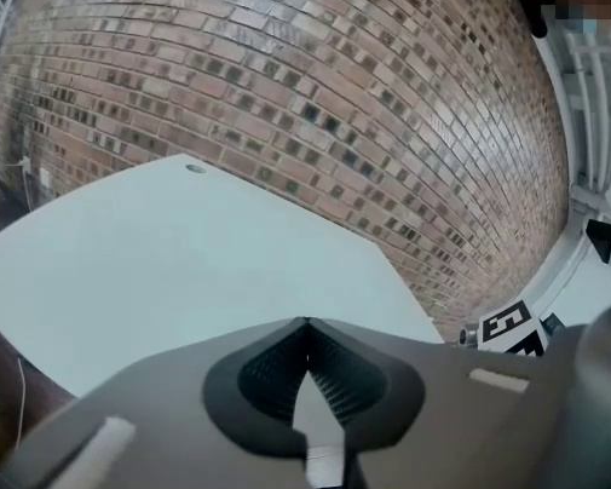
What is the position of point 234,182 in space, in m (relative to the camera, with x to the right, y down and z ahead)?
(-0.213, -0.183, 0.501)

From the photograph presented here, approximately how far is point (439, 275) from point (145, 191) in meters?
1.351

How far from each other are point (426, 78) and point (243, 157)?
704 millimetres

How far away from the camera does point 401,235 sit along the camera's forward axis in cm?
76.5

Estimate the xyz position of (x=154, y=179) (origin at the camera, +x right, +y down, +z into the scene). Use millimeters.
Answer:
(-310, -127, 294)

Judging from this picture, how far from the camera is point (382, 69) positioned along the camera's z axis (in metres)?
0.406

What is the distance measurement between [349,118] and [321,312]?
1.837ft

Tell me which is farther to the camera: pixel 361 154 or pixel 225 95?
pixel 361 154

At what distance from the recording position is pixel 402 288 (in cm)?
51.5

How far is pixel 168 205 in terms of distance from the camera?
26.9 centimetres

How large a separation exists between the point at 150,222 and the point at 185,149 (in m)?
0.409

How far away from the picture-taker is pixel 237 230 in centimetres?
32.9

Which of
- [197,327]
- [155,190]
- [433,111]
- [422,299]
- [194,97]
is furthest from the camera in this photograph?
[422,299]

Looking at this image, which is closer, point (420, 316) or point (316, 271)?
point (316, 271)

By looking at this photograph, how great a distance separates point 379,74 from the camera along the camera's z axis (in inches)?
16.33

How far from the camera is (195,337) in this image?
0.152m

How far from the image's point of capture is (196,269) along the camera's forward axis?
21.4 cm

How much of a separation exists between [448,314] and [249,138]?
1.858 meters

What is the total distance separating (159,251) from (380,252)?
27.43 inches

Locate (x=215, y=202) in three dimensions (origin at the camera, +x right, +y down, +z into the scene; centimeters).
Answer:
(-19.4, -8.8, 36.3)

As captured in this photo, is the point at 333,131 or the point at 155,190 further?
the point at 333,131

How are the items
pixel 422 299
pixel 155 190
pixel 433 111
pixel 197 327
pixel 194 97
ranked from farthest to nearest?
pixel 422 299
pixel 433 111
pixel 194 97
pixel 155 190
pixel 197 327

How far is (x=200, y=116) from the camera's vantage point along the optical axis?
43.3 centimetres
